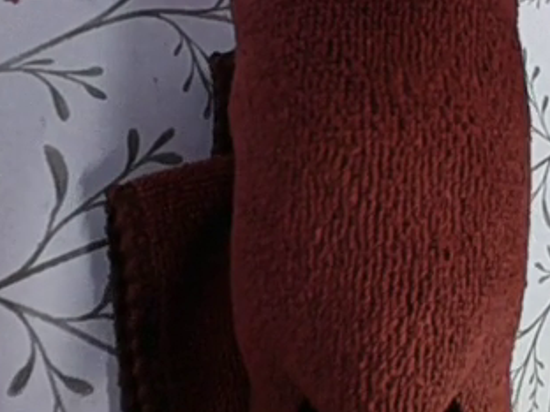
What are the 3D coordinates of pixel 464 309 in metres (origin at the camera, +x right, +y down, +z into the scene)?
(0.026, 0.015, 0.082)

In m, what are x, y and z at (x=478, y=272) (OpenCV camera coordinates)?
(0.029, 0.010, 0.083)

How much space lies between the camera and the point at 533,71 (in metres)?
0.193

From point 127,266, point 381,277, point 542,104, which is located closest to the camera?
point 381,277

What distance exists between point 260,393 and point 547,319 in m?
0.123

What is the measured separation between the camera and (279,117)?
8.7 cm

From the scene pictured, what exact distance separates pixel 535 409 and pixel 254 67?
0.469 feet

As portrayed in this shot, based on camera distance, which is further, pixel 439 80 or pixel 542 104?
pixel 542 104

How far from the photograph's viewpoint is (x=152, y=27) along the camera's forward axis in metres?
0.126

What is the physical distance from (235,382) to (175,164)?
4.6 cm

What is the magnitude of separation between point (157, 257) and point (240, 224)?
0.025 m

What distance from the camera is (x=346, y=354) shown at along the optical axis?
0.265 feet

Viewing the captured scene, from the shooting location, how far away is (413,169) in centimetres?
8.2

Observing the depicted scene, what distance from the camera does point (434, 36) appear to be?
84mm

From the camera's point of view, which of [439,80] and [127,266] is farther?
[127,266]

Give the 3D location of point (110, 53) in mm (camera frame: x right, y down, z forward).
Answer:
(-35, -31, 120)

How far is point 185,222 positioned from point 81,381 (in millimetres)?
37

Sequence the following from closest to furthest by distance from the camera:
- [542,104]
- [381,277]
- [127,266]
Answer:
[381,277]
[127,266]
[542,104]

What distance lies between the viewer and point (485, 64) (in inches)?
3.43

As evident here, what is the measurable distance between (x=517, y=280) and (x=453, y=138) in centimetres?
2.7

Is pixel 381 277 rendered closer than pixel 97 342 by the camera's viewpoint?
Yes

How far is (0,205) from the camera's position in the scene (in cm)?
10.6

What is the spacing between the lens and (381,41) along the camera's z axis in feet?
0.273
